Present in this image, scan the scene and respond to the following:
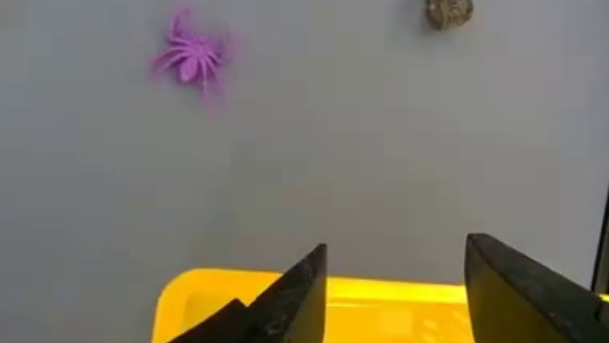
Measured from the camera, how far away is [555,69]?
24.5 cm

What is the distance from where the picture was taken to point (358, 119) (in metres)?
0.20

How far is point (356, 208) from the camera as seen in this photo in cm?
19.4

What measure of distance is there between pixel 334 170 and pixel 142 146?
68 millimetres

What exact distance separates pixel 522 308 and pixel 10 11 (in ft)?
0.50

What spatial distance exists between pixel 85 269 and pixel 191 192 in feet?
0.13

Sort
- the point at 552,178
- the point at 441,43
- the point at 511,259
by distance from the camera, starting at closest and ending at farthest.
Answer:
1. the point at 511,259
2. the point at 441,43
3. the point at 552,178

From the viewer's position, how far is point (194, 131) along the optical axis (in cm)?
17.1

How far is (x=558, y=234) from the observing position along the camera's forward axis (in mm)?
241

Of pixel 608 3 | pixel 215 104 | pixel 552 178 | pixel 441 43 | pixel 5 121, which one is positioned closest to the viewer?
pixel 5 121

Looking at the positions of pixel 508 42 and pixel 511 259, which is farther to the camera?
pixel 508 42

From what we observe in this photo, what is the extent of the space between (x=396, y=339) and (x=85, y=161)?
12.7 cm

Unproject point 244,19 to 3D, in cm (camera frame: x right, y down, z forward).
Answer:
(-2.1, -5.2, 17.9)

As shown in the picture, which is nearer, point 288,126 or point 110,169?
point 110,169

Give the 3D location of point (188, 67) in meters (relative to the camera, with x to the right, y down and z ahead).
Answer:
(-0.037, -0.033, 0.168)

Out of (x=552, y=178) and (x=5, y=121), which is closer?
(x=5, y=121)

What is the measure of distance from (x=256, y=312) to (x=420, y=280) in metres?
0.15

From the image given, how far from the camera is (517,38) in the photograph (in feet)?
0.77

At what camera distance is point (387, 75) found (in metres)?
0.20

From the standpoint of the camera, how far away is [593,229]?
0.25 meters

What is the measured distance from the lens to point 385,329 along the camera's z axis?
0.20m

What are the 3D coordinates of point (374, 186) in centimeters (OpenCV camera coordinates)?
(2.7, 0.6, 19.8)

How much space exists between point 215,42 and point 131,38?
0.088 ft
